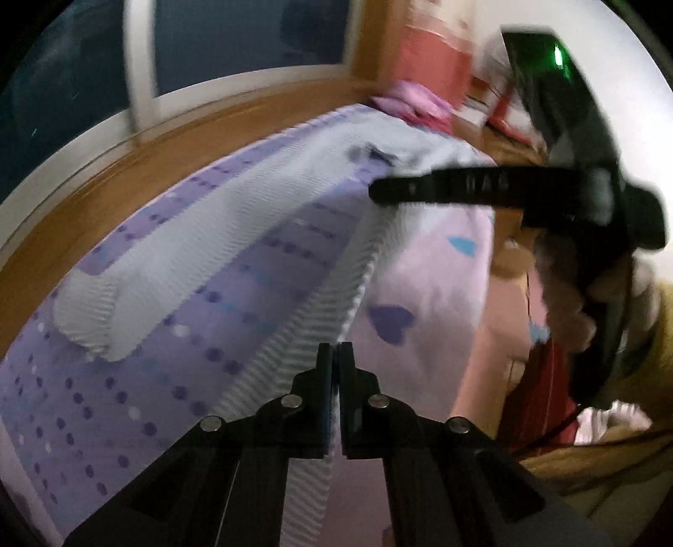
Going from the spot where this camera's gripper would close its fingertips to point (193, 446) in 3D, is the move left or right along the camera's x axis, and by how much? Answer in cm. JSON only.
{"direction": "left", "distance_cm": 4.0}

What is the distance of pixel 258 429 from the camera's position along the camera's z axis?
6.5 centimetres

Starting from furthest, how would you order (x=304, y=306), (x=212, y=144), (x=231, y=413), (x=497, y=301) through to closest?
(x=497, y=301) → (x=212, y=144) → (x=304, y=306) → (x=231, y=413)

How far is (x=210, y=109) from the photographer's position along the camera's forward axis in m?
0.308

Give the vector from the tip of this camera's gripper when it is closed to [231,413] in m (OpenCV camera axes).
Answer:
(-0.070, 0.052, 0.017)

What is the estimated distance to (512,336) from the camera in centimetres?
113.2

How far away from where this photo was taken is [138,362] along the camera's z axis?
0.521ft

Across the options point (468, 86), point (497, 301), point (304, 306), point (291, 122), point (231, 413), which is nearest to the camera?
point (231, 413)

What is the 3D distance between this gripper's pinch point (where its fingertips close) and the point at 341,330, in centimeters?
2.5

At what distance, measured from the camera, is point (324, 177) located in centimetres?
32.9

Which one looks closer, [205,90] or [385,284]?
[385,284]

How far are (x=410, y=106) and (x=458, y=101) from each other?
57.3 cm

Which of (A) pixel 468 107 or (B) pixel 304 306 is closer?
(B) pixel 304 306

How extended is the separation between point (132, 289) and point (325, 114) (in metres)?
0.540

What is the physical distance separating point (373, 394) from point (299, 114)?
536 millimetres

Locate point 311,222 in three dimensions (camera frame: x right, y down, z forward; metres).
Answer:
(-0.027, -0.067, 0.275)

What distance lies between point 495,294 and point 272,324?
1.468m

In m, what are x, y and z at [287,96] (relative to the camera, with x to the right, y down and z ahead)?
(-0.094, -0.361, 0.394)

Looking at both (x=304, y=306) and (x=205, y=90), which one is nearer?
(x=304, y=306)

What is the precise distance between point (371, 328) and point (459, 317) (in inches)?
3.57

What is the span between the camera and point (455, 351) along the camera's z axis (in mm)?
202

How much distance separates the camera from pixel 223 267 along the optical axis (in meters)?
0.226

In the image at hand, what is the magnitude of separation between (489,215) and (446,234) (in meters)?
0.133

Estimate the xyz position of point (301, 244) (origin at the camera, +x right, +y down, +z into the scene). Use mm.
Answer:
(-35, -39, 255)

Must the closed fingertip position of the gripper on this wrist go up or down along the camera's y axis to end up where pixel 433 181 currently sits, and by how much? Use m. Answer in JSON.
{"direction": "up", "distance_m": 0.100}

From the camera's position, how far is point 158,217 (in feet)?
0.826

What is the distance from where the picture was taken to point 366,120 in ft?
1.581
